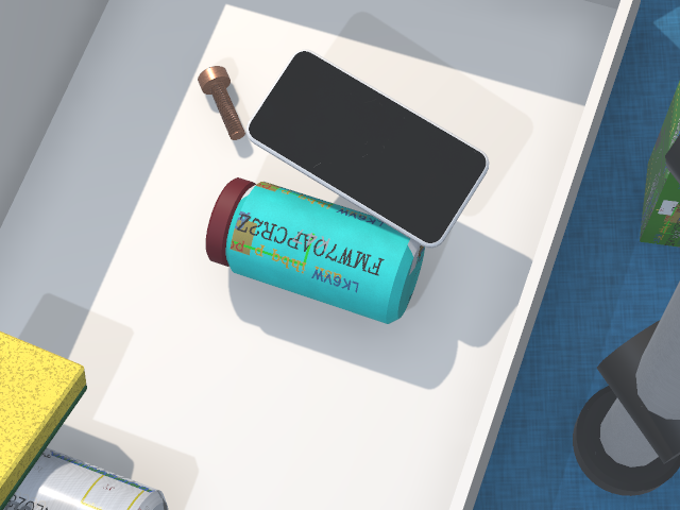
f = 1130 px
- farthest of pixel (346, 11) and the jar at pixel (313, 249): pixel (346, 11)
- further back: pixel (60, 120) or the phone at pixel (368, 148): pixel (60, 120)
- the bolt at pixel (218, 87) range from camera (inches): 33.2
- pixel (656, 6) distance from viewpoint (inches): 33.3
- pixel (330, 28) depth (inches): 34.1
- camera range to pixel (200, 347) (inches): 31.5
- pixel (647, 15) observed depth (inches): 33.2
- pixel (24, 120) z-depth (inches): 32.7
